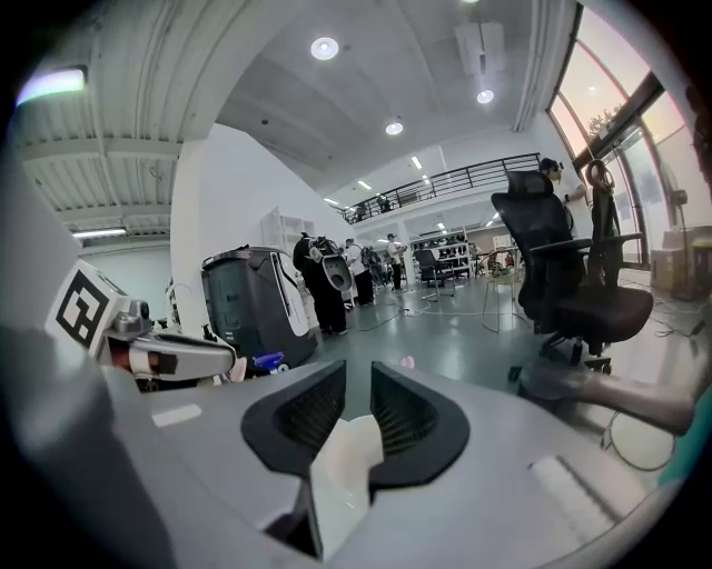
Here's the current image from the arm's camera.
> depth from camera for the spot at pixel <304, 330>
(Unit: m)
1.4
> Need to know the nearer one: the spot at pixel <284, 271> or the spot at pixel <450, 310>.
spot at pixel <284, 271>
> Find the distance between the spot at pixel <417, 218> and the camera. (Unit: m)
5.3
> Which one is more in the foreground, the spot at pixel <322, 232> or the spot at pixel <219, 199>?
spot at pixel <219, 199>
> Please report the distance between the lens and the spot at pixel <241, 167>. (Unit: m)
2.0
> How far are the spot at pixel <241, 167> and the spot at pixel <284, 271> from each other? (Unit: m)
2.2
